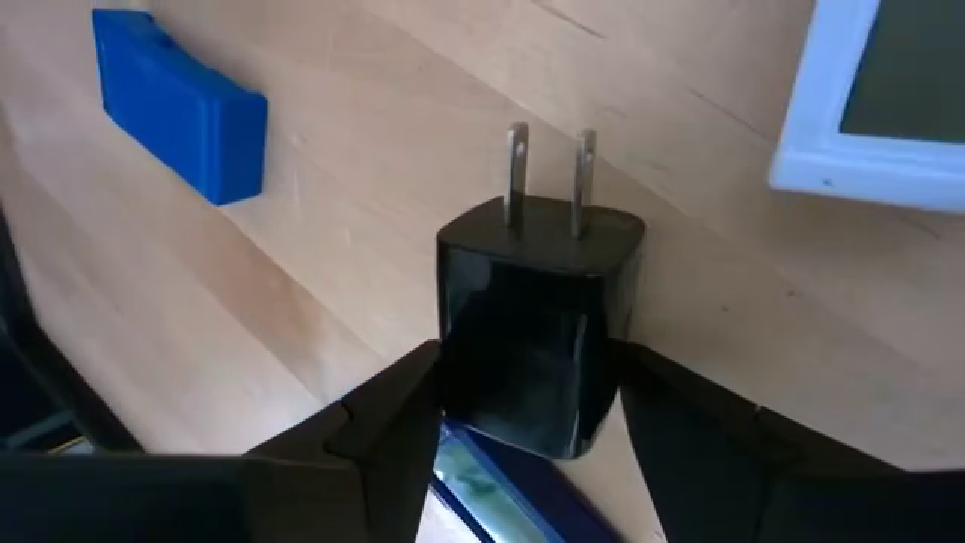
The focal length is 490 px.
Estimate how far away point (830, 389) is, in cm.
8.1
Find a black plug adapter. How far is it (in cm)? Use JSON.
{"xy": [531, 326], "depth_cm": 8.2}
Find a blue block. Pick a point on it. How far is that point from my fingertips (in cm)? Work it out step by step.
Where the fingertips would meet: at (532, 362), depth ≈ 11.0 cm
Blue block: at (178, 103), depth ≈ 13.0 cm
Ahead = object depth - fingertip depth = 13.0 - 11.0 = 2.0 cm
Right of the fingertips ≈ -9.3 cm
Down from the fingertips ≈ -6.6 cm
Distance = √(ahead² + right² + down²) = √(2.0² + (-9.3)² + (-6.6)²) = 11.6 cm
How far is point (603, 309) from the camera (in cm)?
7.7
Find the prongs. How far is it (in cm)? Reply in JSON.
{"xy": [581, 189], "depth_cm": 8.3}
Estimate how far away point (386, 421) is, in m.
0.068
